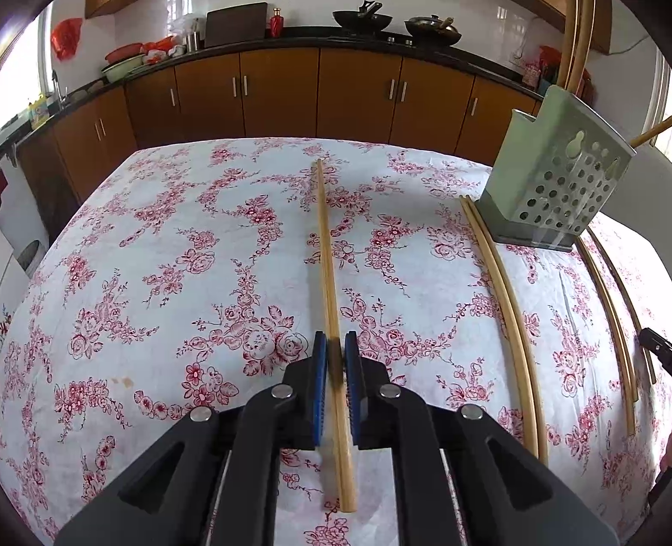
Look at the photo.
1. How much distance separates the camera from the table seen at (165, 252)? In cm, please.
15.9
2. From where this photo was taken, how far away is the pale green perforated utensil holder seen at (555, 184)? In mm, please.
145
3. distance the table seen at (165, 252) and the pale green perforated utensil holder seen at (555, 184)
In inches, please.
11.8
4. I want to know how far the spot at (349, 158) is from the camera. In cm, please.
25.1
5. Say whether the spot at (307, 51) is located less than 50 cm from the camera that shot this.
Nope
